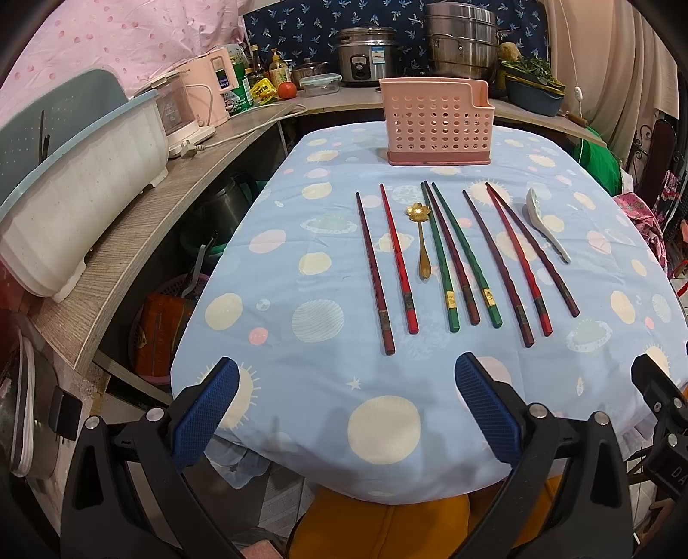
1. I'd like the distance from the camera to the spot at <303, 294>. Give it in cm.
Roughly 25.8 cm.
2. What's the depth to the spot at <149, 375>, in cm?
Roughly 39.6 cm.
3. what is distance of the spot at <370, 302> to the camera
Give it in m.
Roughly 0.241 m.
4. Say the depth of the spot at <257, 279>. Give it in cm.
Roughly 28.2 cm.
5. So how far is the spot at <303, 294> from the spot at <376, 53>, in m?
Roughly 0.954 m.
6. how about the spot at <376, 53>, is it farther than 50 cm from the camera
Yes.
